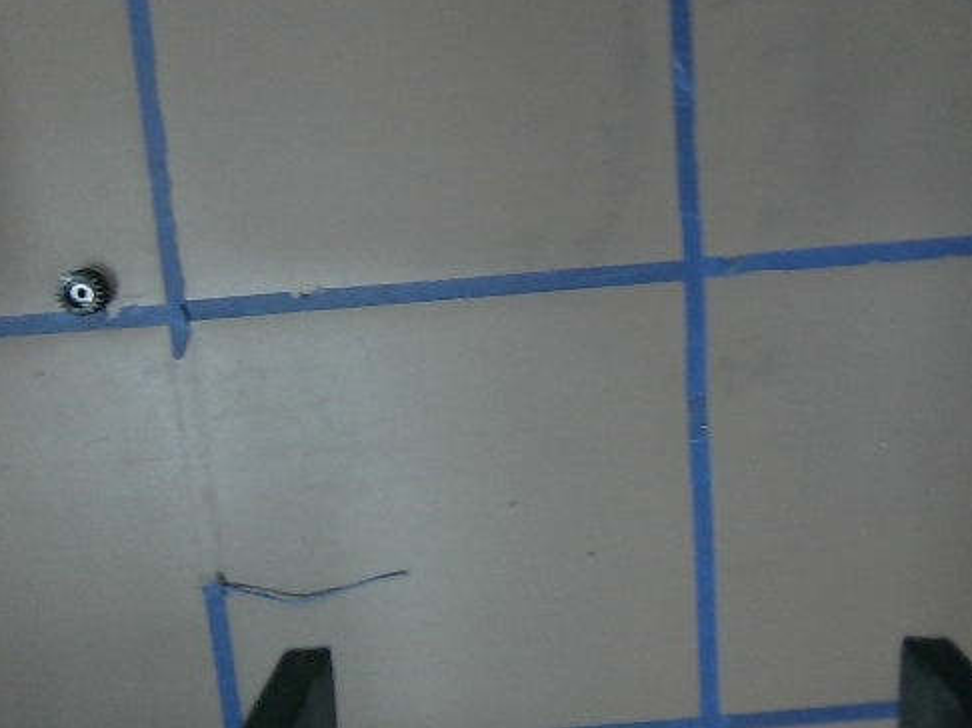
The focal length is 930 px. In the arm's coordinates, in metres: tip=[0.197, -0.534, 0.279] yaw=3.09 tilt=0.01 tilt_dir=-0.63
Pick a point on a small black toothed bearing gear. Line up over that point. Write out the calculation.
Small black toothed bearing gear: at (87, 287)
Spot straight below the gripper: (571, 382)
Offset right in the image ≈ -0.225 m
Offset up in the image ≈ 0.051 m
Image right, in the arm's axes = (cos(yaw), sin(yaw)) = (cos(3.09), sin(3.09)) = (-0.999, 0.052)
Image up, in the arm's axes = (-sin(yaw), cos(yaw)) = (-0.052, -0.999)
Move = offset right × image right + offset up × image up = -0.225 × (-0.999, 0.052) + 0.051 × (-0.052, -0.999) = (0.222, -0.063) m
Target = tip + move = (0.197, -0.534) + (0.222, -0.063) = (0.419, -0.597) m
Distance to move = √(0.222² + (-0.063)²) = 0.231 m
Lined up before the move (within 0.02 m)? 0.231 ≥ 0.02, so no
